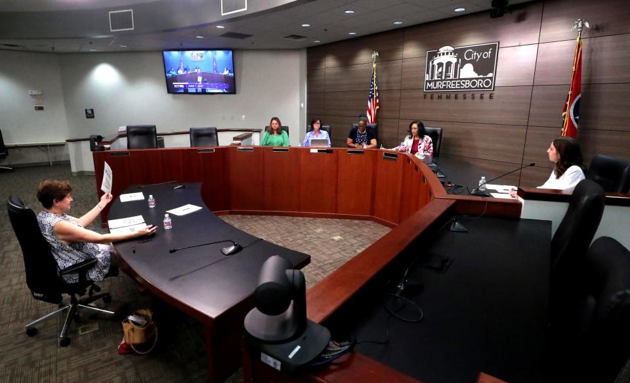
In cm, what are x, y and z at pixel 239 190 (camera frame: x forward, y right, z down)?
(491, -109, -1)

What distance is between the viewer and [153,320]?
230 centimetres

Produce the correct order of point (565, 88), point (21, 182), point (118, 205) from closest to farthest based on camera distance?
point (118, 205), point (565, 88), point (21, 182)

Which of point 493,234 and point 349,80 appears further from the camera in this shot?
point 349,80

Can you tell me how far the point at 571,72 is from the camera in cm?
427

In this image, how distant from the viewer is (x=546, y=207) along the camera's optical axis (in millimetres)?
2295

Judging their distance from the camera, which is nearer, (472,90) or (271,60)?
(472,90)

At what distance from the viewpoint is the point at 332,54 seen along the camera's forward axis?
25.6ft

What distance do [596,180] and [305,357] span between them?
134 inches

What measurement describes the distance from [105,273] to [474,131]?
5.24 metres

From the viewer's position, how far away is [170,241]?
2.18 metres

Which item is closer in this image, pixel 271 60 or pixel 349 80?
pixel 349 80

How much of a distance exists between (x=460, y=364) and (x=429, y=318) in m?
0.23

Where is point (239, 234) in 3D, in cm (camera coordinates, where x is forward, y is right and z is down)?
(229, -51, 29)

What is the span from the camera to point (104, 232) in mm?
4320

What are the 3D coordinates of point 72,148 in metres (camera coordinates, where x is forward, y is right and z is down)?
(7.33, -5.23, -0.92)

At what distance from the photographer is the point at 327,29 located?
6387 millimetres

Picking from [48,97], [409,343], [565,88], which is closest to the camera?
[409,343]

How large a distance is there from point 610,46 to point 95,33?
8144 mm

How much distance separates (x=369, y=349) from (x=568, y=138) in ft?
9.13

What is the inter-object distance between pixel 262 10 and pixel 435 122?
11.0 ft

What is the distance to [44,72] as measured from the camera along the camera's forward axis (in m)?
8.80

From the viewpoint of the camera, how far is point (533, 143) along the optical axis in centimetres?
472
